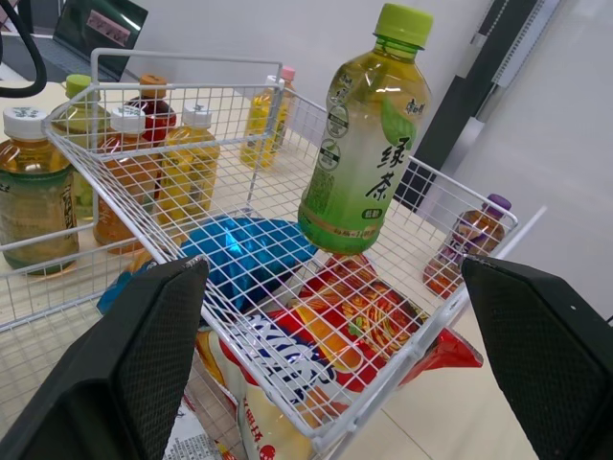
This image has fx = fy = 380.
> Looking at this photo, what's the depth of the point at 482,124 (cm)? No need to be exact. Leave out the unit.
73
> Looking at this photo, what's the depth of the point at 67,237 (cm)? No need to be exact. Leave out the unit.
33
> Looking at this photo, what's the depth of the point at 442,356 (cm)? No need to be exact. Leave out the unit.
31
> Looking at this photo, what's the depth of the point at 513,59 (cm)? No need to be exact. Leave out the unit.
66
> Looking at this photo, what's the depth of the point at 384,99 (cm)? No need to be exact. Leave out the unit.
20
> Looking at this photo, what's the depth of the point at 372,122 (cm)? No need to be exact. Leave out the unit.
21
